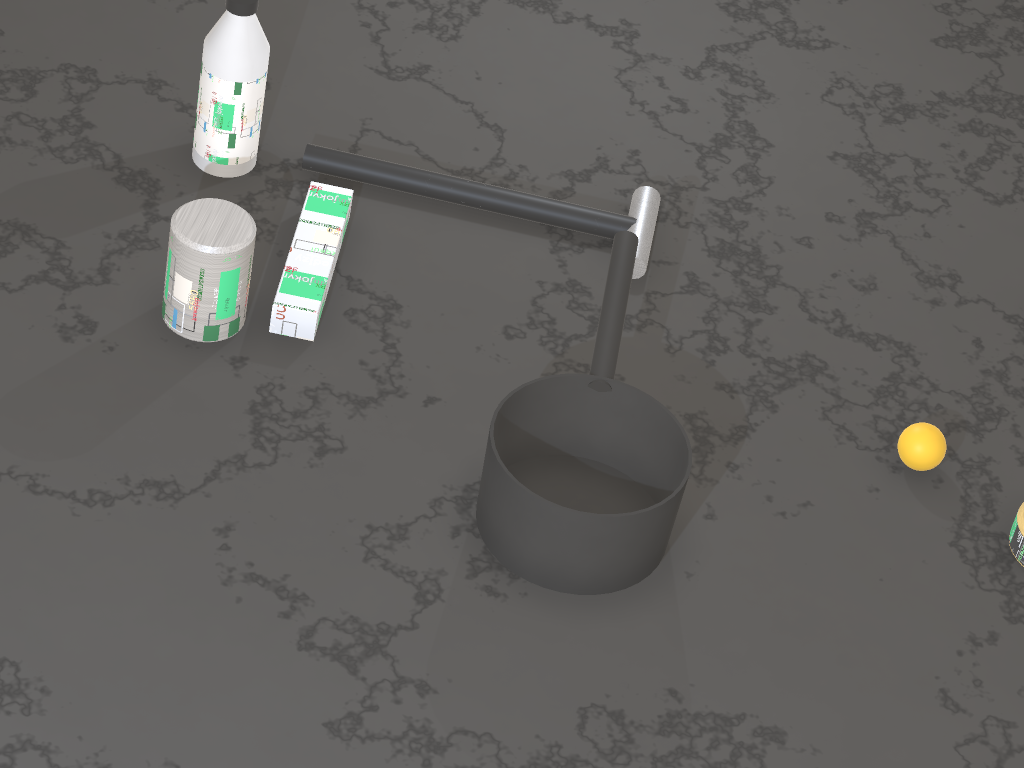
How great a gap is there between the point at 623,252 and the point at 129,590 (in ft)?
1.77

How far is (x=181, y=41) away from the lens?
2887 mm

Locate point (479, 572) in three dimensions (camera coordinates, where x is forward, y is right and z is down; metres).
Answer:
(2.412, -0.027, 0.156)

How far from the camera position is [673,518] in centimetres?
241.5

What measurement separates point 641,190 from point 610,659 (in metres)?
0.59

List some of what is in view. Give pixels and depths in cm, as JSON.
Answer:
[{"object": "ball", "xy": [921, 446], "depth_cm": 256.1}, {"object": "box", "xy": [311, 261], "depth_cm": 261.9}]

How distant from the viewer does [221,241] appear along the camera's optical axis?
250.1cm

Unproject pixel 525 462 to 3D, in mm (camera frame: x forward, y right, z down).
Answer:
(2513, 12, 68)

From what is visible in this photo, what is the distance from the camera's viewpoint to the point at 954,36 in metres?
3.11

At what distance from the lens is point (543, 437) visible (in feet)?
8.22

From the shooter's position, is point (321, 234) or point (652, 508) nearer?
point (652, 508)

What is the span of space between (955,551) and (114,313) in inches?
30.13

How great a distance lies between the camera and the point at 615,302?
2.52 meters

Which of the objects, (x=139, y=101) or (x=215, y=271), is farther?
(x=139, y=101)

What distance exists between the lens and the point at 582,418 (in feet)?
8.20

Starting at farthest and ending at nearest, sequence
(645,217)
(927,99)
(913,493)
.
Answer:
(927,99) > (645,217) > (913,493)

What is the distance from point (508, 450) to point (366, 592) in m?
0.20

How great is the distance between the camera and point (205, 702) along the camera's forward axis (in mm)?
2263
